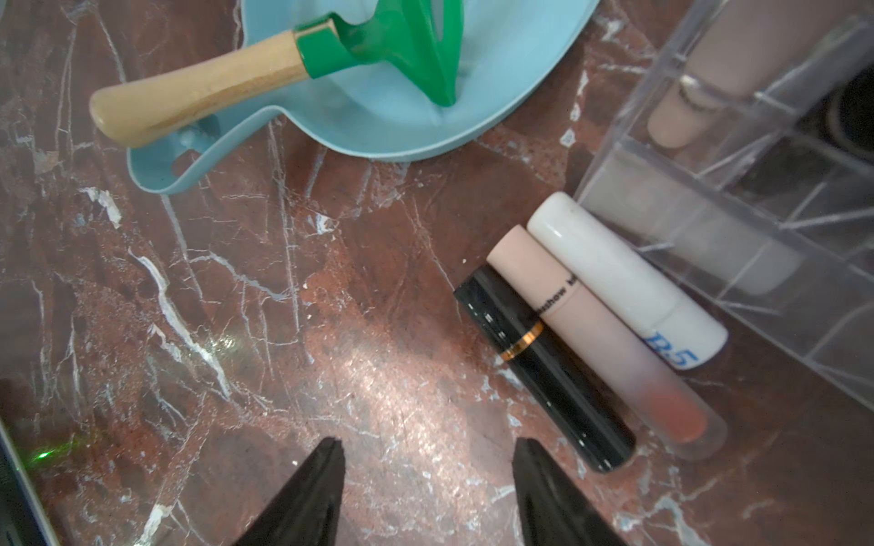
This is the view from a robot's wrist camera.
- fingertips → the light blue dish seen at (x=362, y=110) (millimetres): 141
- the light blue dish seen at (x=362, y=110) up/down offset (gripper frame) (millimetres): 88 up
